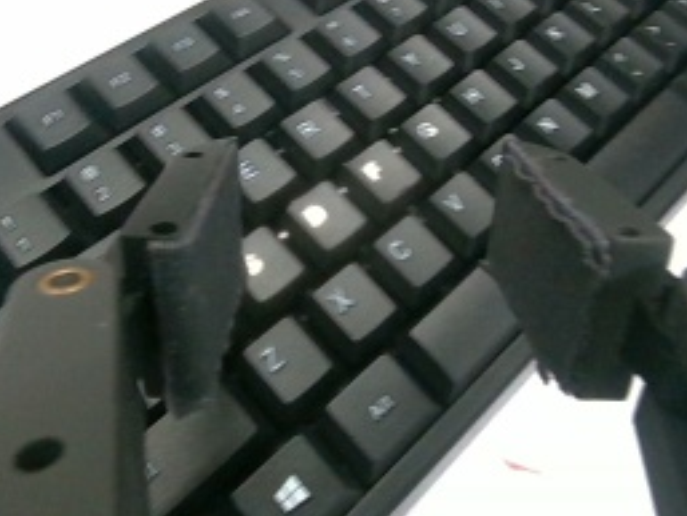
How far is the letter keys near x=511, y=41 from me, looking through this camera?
Maybe 16.9 centimetres.
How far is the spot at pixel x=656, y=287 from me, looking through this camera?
Maybe 7.8 centimetres.
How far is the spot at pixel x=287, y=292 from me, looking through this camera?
Maybe 12.5 centimetres.
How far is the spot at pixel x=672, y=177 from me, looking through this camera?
Maybe 15.8 centimetres.
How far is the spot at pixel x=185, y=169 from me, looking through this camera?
Maybe 9.6 centimetres.
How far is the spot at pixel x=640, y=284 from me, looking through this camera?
Maybe 7.8 centimetres.
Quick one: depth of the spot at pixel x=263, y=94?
Approximately 14.3 centimetres.
